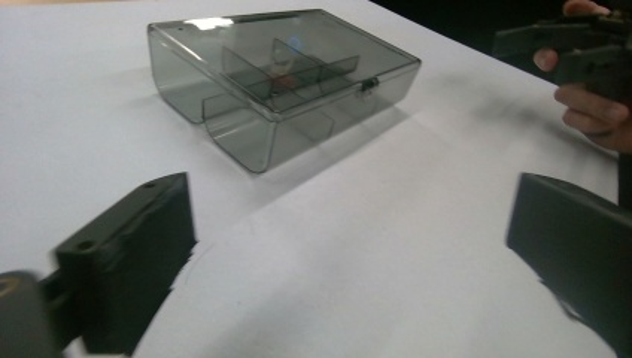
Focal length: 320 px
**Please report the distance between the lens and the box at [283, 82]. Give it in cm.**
The camera is 25.2 cm from the box at [283, 82].

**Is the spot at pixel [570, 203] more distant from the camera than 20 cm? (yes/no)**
No.

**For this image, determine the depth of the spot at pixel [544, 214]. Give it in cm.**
The depth is 8.2 cm.

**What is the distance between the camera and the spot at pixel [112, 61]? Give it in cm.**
25.9 cm from the camera.

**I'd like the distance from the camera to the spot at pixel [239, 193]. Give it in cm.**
About 18.9 cm.

